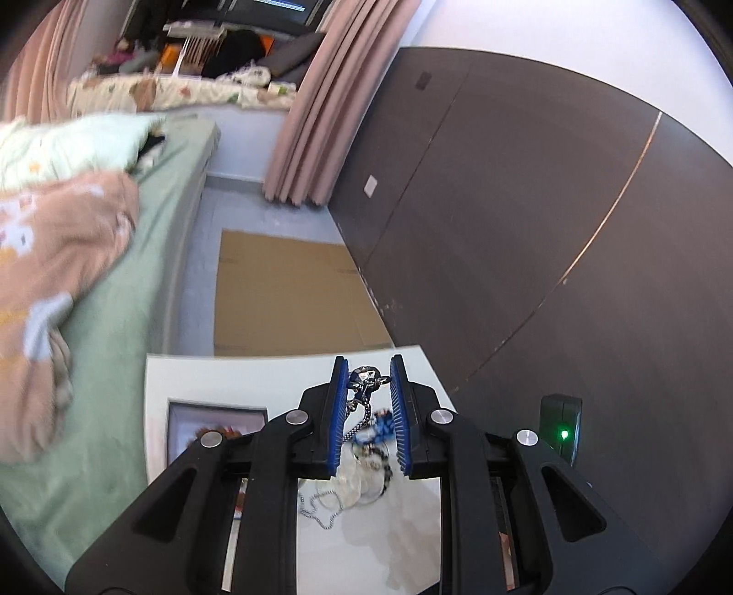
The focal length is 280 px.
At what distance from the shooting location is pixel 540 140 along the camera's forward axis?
0.618 meters

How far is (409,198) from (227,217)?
0.959 m

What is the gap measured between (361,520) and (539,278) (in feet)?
2.245

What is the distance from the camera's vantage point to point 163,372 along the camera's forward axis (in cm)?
27.8

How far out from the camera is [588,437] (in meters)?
0.466

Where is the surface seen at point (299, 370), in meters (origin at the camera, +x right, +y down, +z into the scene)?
(-0.094, 0.108, 0.380)

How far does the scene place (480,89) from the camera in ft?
2.577

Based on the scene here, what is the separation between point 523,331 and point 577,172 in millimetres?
463

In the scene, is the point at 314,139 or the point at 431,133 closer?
the point at 431,133

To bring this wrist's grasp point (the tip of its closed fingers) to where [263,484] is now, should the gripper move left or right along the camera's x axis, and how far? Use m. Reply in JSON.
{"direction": "left", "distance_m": 0.024}

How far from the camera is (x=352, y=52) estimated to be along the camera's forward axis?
1.070 metres

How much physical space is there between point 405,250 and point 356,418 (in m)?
0.877

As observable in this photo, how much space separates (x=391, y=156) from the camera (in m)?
1.256

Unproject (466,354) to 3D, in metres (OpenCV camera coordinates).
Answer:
(0.318, 0.194, 0.850)

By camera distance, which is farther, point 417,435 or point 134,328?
point 134,328

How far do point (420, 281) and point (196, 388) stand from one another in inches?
34.93

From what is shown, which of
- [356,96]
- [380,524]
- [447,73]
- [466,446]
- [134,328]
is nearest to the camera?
[466,446]

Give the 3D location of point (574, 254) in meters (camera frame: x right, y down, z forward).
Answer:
(0.519, -0.098, 0.560)

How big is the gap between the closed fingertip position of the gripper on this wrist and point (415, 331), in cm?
95.5

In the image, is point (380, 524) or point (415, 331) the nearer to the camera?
point (380, 524)

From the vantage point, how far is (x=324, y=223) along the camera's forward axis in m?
1.702

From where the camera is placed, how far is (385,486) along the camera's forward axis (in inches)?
11.60

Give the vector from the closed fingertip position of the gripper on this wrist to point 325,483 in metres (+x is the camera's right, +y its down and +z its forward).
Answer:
(-0.048, 0.187, 0.143)

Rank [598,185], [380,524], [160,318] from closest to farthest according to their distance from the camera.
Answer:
1. [380,524]
2. [160,318]
3. [598,185]

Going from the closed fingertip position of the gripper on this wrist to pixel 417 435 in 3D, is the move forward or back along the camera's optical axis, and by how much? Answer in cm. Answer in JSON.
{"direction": "back", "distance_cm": 5.8}

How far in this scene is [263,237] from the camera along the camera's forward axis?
4.430ft

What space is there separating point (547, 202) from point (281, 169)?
4.417 ft
